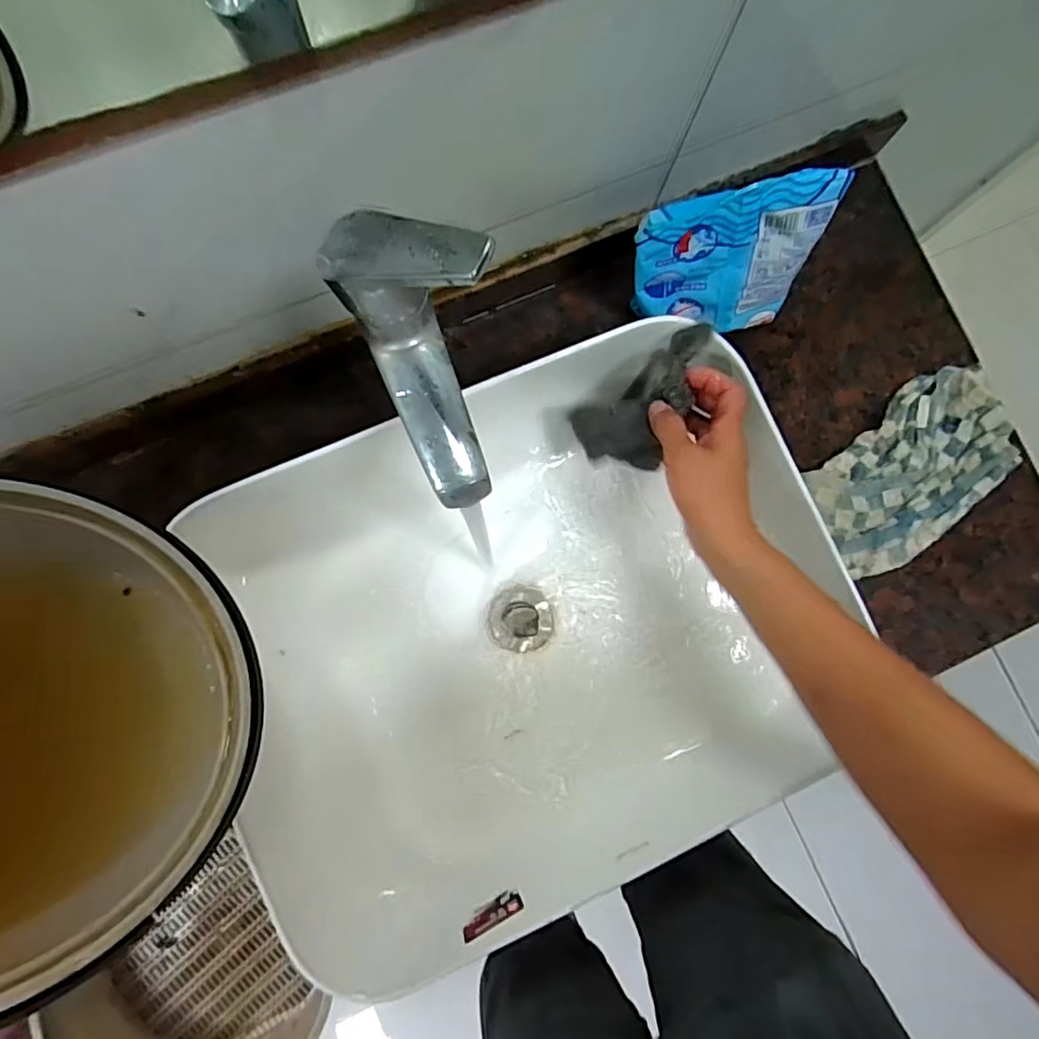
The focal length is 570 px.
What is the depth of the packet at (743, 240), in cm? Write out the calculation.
Opposite edges: (635, 243), (849, 188)
Physical size ≈ 19.8 cm
Size in the image = √((849 − 635)² + (243 − 188)²) = 221 px
Distance = focal length × physical size / size in the image = 570 × 19.8 / 221 = 51.1 cm
